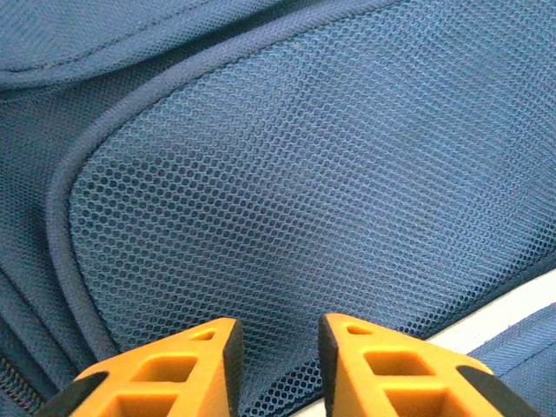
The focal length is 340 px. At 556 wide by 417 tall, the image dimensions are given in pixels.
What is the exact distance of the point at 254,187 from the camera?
0.102 metres

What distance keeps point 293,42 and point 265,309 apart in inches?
3.23

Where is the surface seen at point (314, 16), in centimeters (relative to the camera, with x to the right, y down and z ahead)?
(1.2, -5.6, 10.0)

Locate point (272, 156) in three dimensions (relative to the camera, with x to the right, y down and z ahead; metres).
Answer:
(-0.001, -0.015, 0.102)

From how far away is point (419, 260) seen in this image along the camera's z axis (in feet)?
0.388

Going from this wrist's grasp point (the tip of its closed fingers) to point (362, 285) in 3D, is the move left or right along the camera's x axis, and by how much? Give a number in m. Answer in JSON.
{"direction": "right", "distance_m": 0.028}

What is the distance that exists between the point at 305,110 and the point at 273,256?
4.6 cm

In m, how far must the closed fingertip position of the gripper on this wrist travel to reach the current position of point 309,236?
0.031

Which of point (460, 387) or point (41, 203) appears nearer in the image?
point (460, 387)

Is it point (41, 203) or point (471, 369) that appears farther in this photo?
point (41, 203)

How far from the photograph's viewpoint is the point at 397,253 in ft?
0.380

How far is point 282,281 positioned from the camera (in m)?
0.109

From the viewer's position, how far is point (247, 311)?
0.108m

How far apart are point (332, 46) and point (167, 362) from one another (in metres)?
0.095

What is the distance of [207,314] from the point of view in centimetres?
10.5

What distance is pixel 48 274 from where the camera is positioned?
10.6cm

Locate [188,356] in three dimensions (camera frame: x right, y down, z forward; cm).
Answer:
(-1.8, 3.1, 7.1)

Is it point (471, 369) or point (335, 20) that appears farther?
point (335, 20)

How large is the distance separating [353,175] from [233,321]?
5.8cm

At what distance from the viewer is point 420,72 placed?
0.107 m

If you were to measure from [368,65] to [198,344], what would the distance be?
3.62 inches

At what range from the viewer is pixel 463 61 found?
0.361ft

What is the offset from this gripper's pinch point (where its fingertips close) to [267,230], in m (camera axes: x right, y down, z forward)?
(-0.004, -0.028, 0.012)

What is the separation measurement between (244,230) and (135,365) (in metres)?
0.048
